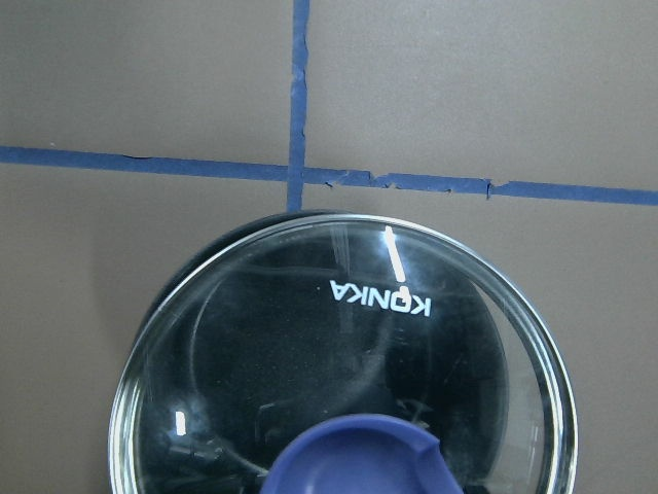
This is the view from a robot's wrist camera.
What's the distance to the spot at pixel column 528, row 53 from the camera position? 315 mm.
Any idea how far the spot at pixel column 107, row 103 is from the spot at pixel column 459, row 67? 222 mm.
how far between the spot at pixel column 292, row 190 and the spot at pixel column 32, row 86 168 mm.
Looking at this photo, what's the depth of the spot at pixel column 44, row 359? 289 mm.
The spot at pixel column 459, row 67 closer than 160 mm to the lens? Reply YES or NO. NO.
The spot at pixel column 292, row 190 is how far from the camera? 302 mm.
Quick one: depth of the spot at pixel column 579, row 393? 321 mm.
Straight-line distance, the spot at pixel column 579, row 393 to the spot at pixel column 44, row 359? 343 mm.
